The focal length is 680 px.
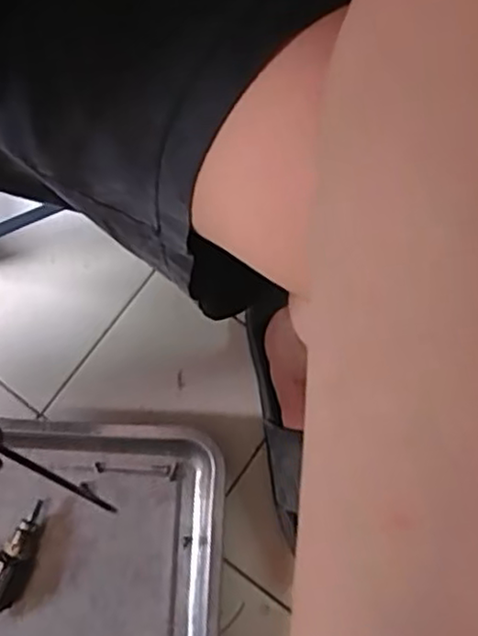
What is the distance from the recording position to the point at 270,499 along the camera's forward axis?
0.700 metres

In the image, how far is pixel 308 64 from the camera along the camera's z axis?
240 millimetres

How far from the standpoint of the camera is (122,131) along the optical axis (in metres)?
0.316

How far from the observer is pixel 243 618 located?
69.0cm

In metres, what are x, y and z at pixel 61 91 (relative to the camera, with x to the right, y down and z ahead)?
(-0.091, -0.117, 0.334)

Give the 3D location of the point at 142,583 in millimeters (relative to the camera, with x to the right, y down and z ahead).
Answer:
(-93, 253, 682)

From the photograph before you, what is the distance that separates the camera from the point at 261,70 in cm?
25.5

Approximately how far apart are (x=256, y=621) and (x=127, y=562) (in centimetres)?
13.6

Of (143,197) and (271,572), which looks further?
(271,572)

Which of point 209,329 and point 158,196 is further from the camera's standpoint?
point 209,329

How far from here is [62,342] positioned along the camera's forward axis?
2.357ft

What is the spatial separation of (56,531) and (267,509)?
0.210 meters

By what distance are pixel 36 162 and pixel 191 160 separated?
0.139 m

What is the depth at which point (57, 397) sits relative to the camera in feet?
2.318

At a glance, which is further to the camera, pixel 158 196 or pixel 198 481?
pixel 198 481

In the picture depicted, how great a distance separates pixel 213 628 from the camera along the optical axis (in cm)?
64.1

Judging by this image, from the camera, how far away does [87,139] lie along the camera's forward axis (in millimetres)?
342

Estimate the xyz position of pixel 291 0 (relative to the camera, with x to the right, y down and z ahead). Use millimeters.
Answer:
(21, -124, 254)

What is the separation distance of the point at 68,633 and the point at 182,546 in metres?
0.130

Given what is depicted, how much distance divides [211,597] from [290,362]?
0.226m

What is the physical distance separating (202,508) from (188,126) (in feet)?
1.567
